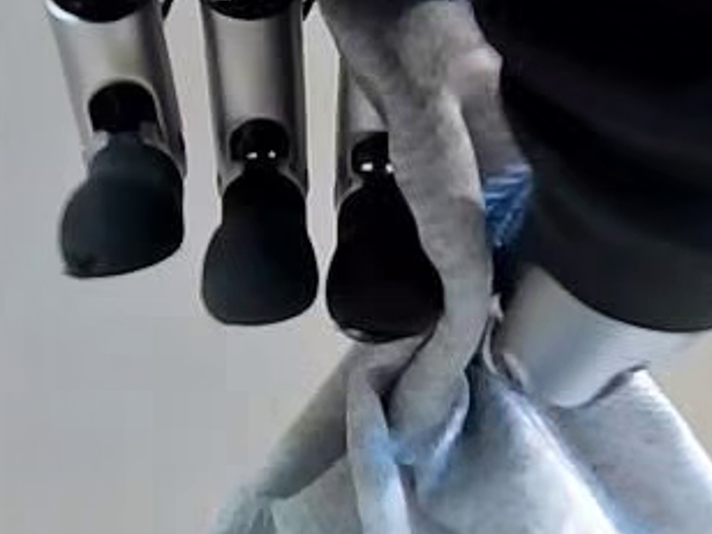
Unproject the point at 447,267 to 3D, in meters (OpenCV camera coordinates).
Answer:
(0.014, 0.000, 0.110)

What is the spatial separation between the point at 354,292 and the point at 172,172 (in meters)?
0.039

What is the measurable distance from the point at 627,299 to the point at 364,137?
0.197 ft

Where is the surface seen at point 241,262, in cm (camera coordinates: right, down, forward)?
(-2.1, -0.1, 13.3)

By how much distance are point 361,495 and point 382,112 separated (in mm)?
66

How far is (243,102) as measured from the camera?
134mm

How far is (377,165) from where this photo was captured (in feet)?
0.423

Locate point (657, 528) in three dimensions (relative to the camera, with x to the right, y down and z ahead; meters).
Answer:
(0.055, 0.048, 0.138)

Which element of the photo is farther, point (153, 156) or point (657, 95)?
point (153, 156)

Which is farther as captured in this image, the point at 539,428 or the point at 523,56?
the point at 539,428

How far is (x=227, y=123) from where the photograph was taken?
0.455 ft

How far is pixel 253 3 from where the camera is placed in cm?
11.6

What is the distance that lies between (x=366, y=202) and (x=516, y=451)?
5.1 centimetres

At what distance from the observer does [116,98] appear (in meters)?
0.120

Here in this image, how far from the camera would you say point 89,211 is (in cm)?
11.7

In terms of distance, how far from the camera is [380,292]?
119 mm

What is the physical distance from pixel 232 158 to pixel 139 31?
0.108 feet

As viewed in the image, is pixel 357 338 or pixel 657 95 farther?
pixel 357 338

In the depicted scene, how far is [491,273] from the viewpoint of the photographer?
0.113 metres

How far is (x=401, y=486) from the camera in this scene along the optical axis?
12.9cm

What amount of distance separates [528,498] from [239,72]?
9.0 cm
